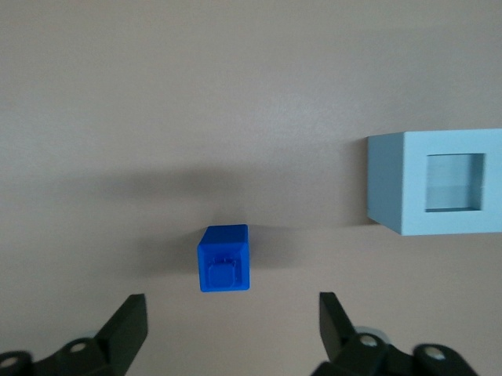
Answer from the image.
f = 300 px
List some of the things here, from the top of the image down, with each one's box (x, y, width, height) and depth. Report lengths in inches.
- blue block: [367, 128, 135, 107], 10.1 in
- blue block: [198, 224, 52, 68], 10.5 in

